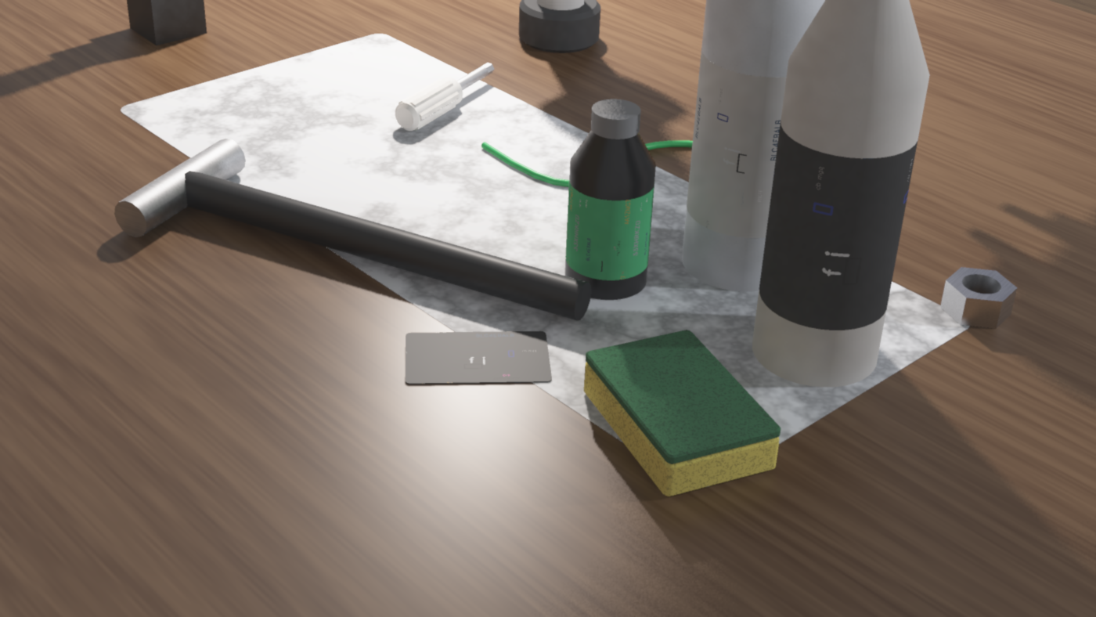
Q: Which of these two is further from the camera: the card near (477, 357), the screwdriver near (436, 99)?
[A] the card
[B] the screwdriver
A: B
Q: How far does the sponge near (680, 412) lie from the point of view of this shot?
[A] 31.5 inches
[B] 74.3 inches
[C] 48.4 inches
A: A
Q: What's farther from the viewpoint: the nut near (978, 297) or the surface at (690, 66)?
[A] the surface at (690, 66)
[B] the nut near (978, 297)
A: A
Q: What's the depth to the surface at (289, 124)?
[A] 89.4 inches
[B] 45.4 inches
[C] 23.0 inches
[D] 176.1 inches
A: B
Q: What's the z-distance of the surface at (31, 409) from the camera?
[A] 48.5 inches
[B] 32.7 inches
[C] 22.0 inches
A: B
